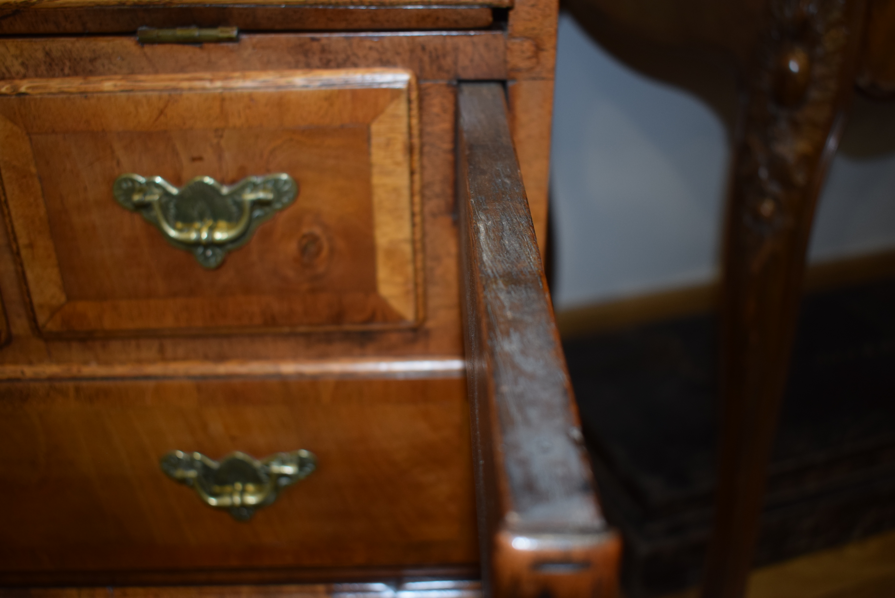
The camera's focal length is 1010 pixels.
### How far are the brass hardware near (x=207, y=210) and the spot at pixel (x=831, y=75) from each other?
Approximately 39.4 centimeters.

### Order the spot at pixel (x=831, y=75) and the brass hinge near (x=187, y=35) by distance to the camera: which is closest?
The brass hinge near (x=187, y=35).

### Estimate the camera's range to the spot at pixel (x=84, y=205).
Approximately 54.8 centimeters.

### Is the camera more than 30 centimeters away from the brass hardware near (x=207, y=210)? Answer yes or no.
Yes.

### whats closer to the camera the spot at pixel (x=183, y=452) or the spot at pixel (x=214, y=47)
The spot at pixel (x=214, y=47).

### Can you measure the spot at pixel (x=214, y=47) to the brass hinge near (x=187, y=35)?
Approximately 1.5 centimeters.

